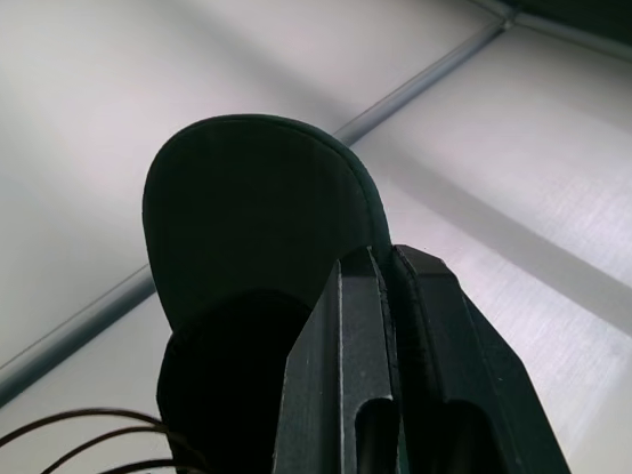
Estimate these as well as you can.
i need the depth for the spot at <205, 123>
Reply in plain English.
Looking through the camera, the spot at <205, 123> is about 14.8 cm away.
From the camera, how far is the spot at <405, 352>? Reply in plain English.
The distance between the camera and the spot at <405, 352> comes out to 7.0 cm.
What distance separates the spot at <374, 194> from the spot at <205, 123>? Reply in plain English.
distance from the spot at <374, 194> to the spot at <205, 123> is roughly 7.4 cm
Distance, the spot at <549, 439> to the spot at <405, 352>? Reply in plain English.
As the crow flies, the spot at <549, 439> to the spot at <405, 352> is 2.2 cm.
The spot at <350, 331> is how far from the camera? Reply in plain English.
Seen from the camera, the spot at <350, 331> lies at a depth of 7.0 cm.
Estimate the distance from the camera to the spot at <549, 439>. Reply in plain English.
Looking through the camera, the spot at <549, 439> is about 6.1 cm away.
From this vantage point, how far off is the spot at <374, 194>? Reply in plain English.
The estimated depth of the spot at <374, 194> from the camera is 10.1 cm.
